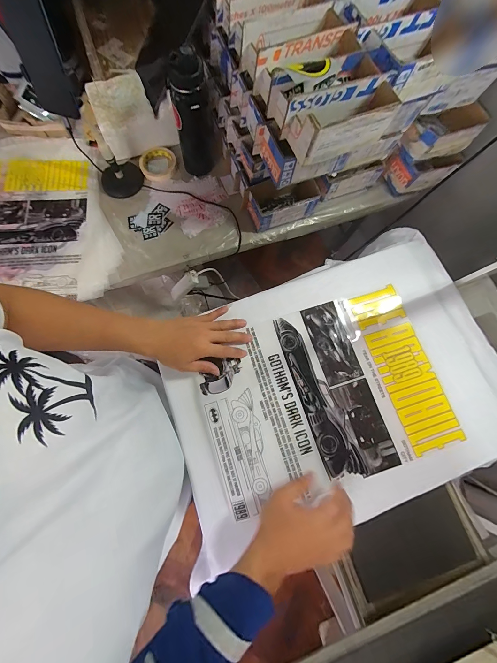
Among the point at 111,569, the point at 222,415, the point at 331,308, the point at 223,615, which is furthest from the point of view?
the point at 331,308

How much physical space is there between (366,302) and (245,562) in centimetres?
44.9

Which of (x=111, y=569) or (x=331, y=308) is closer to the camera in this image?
(x=111, y=569)

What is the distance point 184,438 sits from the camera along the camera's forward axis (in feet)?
1.602

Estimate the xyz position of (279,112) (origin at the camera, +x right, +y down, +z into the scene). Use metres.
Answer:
(0.052, -0.393, 0.462)

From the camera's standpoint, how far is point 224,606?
1.124 ft

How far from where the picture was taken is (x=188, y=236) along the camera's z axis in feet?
2.244

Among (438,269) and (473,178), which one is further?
(473,178)

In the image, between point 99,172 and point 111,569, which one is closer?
point 111,569

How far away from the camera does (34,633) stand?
15.8 centimetres

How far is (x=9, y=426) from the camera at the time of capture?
18.1cm

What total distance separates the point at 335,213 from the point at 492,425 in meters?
0.558

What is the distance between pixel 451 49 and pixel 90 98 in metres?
0.759

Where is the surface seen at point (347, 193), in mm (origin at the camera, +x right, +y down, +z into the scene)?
(262, -375, 726)

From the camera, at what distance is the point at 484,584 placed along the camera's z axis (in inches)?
19.43

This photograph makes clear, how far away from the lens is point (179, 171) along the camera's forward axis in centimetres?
71.5

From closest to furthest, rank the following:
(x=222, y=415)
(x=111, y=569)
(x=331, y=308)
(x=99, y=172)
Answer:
(x=111, y=569)
(x=222, y=415)
(x=331, y=308)
(x=99, y=172)

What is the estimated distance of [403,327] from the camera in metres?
0.537

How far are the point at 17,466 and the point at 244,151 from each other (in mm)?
670

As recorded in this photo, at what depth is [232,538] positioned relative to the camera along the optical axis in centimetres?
45.9

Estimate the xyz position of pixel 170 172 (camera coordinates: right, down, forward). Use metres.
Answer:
(-0.217, -0.440, 0.711)

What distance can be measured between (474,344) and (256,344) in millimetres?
417

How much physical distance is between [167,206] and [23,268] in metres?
0.383
